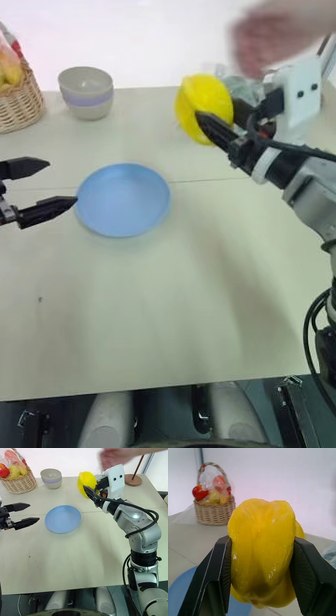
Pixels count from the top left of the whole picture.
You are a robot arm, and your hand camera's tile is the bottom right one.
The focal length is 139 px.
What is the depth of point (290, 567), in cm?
8.1
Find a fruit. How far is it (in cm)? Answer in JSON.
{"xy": [263, 551], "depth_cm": 7.5}
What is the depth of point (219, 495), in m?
0.626
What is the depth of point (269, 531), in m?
0.077
